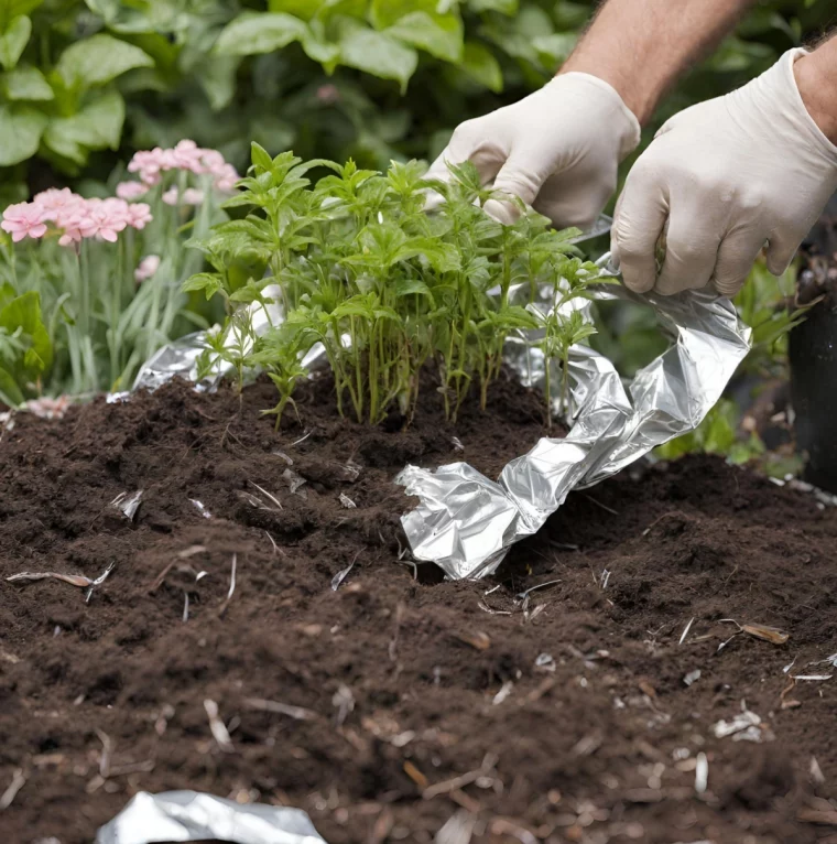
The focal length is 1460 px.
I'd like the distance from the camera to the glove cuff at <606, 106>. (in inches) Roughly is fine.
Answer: ~41 inches
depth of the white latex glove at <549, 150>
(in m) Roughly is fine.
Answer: ~1.02 metres
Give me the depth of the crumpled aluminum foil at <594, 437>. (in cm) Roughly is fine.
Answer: ~94 centimetres
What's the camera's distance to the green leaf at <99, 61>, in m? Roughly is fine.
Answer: ~1.31 metres
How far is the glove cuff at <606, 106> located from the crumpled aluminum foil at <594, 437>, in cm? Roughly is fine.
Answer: ~26 centimetres
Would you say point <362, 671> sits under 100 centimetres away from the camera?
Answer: Yes
